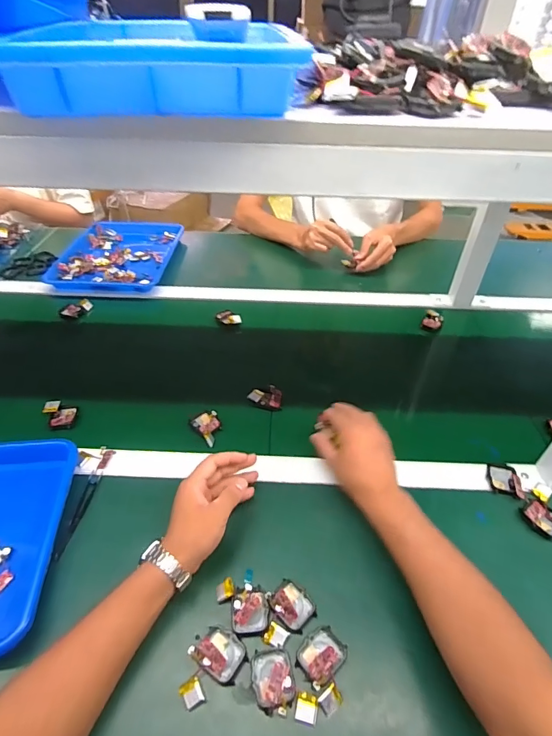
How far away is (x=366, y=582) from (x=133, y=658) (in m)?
0.24

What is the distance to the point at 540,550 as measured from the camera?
0.47 metres

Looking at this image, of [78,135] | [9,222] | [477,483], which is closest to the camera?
[78,135]

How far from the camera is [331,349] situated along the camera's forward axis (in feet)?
4.25

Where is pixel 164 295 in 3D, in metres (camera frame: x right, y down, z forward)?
(-0.234, -0.152, 0.870)

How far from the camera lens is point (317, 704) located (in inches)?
14.79

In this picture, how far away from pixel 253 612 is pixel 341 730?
12.3cm

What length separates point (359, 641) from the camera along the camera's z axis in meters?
0.42

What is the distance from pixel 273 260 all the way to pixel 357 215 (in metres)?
0.26

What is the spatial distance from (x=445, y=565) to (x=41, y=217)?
127.9cm

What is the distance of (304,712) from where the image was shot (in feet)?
1.23

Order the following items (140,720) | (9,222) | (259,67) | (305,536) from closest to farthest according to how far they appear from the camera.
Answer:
(259,67)
(140,720)
(305,536)
(9,222)

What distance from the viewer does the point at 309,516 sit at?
507 millimetres

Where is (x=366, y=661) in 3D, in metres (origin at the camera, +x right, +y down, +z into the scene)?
(0.088, 0.286, 0.404)

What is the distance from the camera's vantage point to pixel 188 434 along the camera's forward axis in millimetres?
624

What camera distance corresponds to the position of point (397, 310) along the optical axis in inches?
32.59

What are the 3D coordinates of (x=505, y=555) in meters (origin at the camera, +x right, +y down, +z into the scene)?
(0.261, 0.213, 0.470)

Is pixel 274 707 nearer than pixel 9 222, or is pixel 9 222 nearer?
pixel 274 707

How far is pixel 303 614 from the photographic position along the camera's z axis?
0.43m

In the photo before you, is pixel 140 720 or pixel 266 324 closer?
pixel 140 720

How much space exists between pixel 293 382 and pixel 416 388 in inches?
18.93

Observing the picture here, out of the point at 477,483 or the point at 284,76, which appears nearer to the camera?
the point at 284,76

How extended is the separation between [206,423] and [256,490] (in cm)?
13.6
